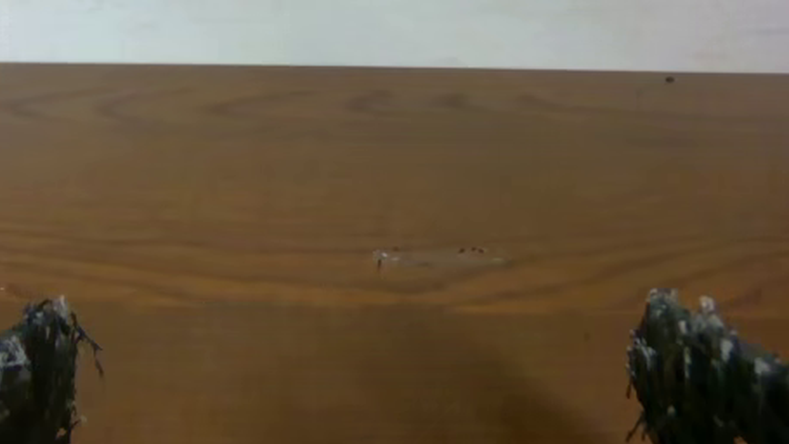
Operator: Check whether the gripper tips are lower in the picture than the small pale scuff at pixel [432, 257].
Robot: yes
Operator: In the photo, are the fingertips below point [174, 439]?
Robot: no
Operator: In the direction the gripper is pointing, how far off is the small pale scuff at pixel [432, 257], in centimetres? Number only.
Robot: 23.0
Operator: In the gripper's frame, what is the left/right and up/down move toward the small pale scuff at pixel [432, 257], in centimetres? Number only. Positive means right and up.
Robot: 5.8, -13.9
